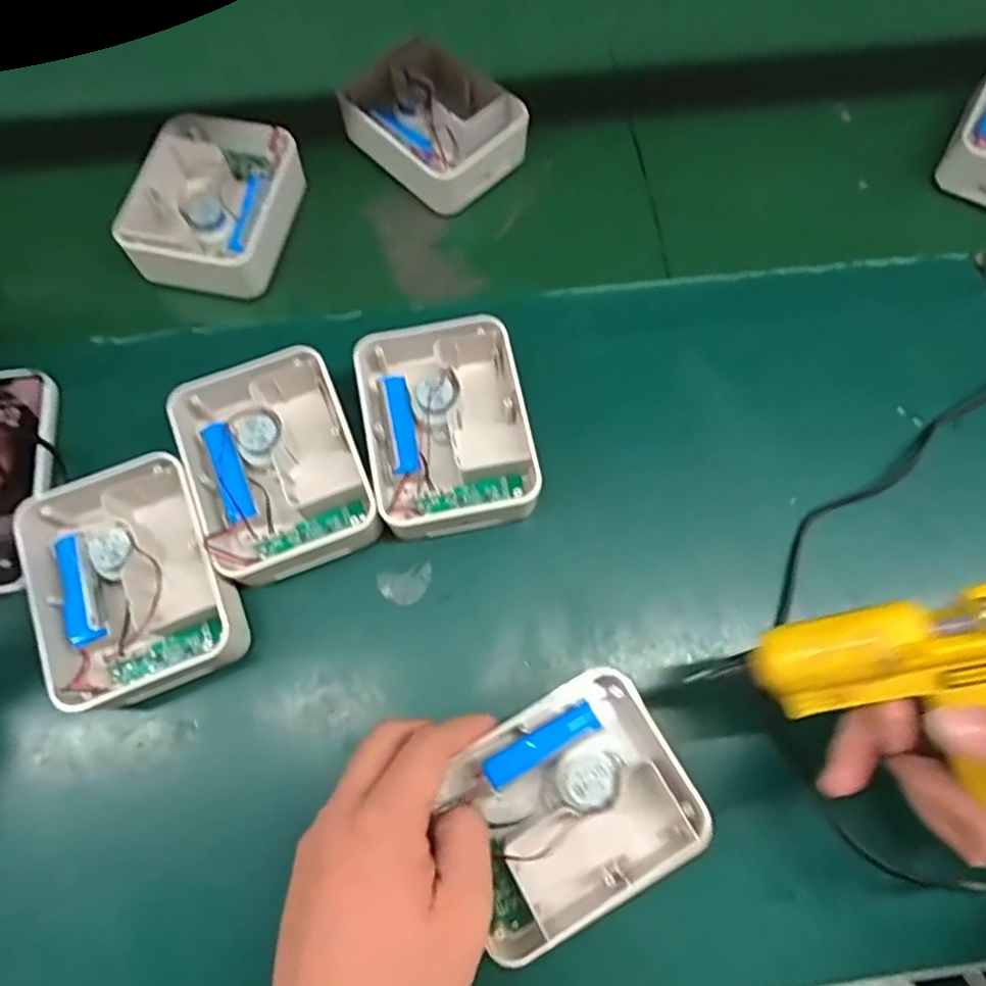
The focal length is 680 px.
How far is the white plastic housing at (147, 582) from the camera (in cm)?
40.1
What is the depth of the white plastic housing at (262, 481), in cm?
42.3
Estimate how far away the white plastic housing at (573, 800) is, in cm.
35.8
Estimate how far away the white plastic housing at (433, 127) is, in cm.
53.8
